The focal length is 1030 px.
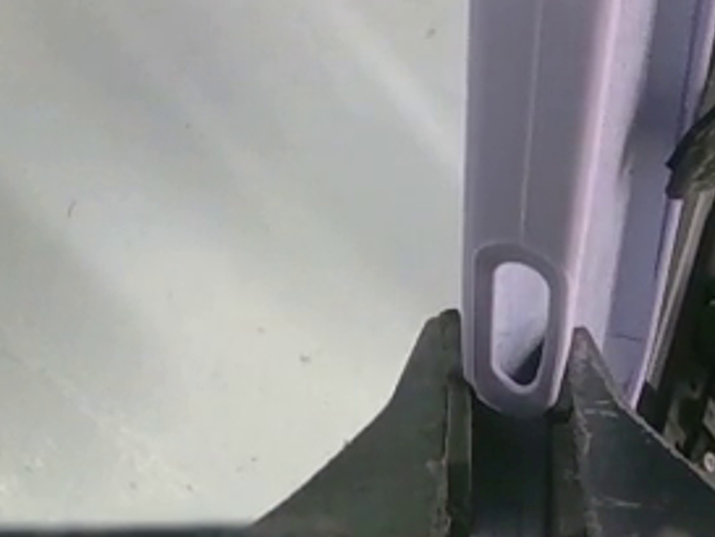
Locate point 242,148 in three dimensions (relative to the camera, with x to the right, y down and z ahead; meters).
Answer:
(-0.038, -0.041, 0.357)

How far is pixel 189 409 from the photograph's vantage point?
1.065ft

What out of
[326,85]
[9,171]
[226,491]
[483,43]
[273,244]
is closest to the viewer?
[483,43]

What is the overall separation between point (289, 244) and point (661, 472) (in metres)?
0.283

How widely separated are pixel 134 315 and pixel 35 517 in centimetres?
6.2

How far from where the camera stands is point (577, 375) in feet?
0.375

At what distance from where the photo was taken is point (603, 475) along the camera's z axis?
0.087 metres

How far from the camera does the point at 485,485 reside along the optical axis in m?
0.088

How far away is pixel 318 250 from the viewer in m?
0.372

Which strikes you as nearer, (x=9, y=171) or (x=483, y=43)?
(x=483, y=43)

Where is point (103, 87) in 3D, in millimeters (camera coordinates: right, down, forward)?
(-76, -55, 324)

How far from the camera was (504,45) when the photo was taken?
0.250ft

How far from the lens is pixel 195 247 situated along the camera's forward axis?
336 mm

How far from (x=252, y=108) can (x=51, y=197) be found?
0.083 metres

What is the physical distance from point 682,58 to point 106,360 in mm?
207

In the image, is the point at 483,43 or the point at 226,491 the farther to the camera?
the point at 226,491

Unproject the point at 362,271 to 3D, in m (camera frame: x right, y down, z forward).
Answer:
(0.003, 0.001, 0.386)

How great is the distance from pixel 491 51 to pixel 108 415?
0.249 meters

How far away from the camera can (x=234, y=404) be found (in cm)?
33.5

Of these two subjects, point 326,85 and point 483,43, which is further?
point 326,85

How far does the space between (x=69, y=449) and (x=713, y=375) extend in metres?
0.352

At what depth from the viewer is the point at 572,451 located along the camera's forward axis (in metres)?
0.095

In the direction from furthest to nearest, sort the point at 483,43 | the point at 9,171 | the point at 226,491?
the point at 226,491, the point at 9,171, the point at 483,43
